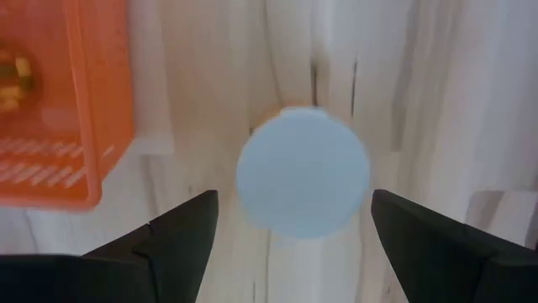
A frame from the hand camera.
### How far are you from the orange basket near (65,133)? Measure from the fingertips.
My estimate: 0.133 m.

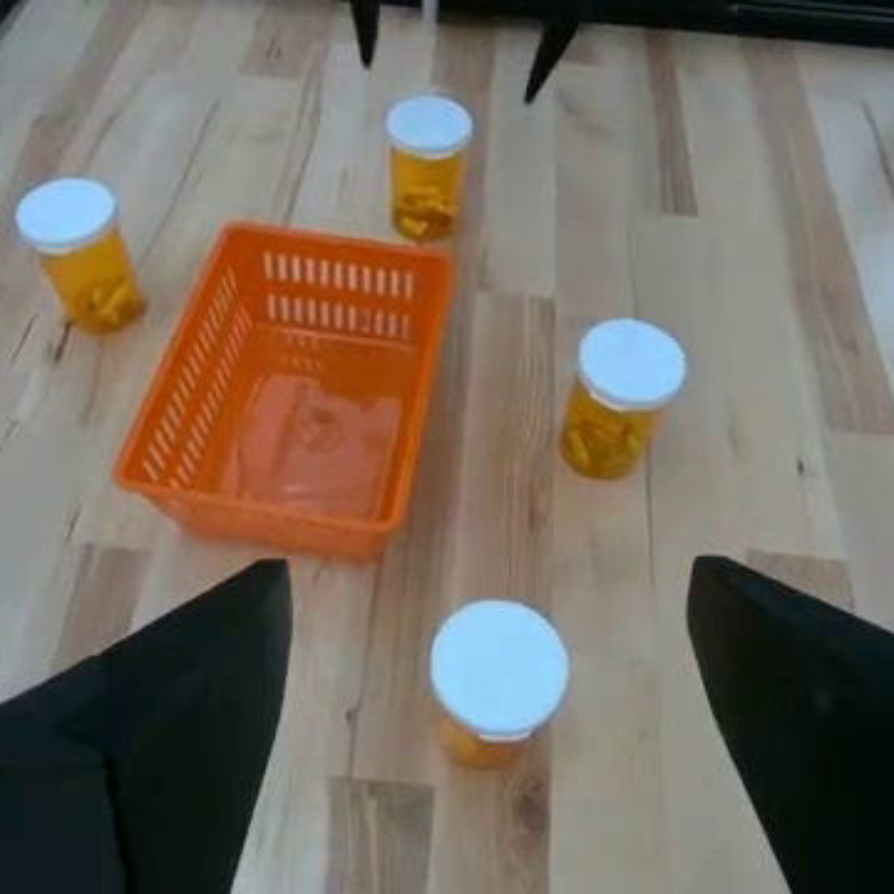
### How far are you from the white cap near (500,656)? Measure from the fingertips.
My estimate: 0.163 m.

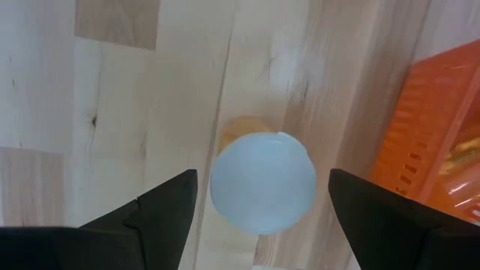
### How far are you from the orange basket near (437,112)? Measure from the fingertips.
My estimate: 0.096 m.

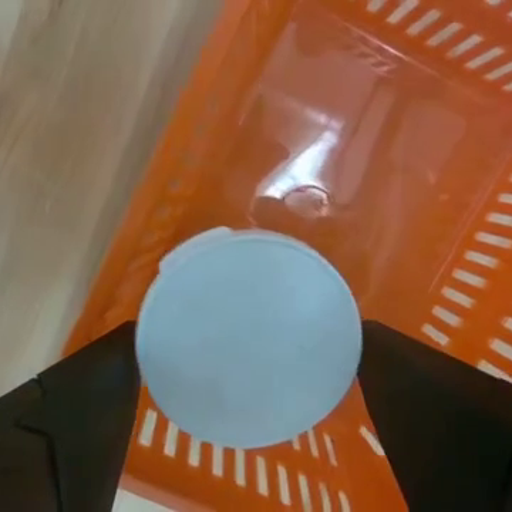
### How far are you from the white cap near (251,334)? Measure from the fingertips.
My estimate: 0.016 m.

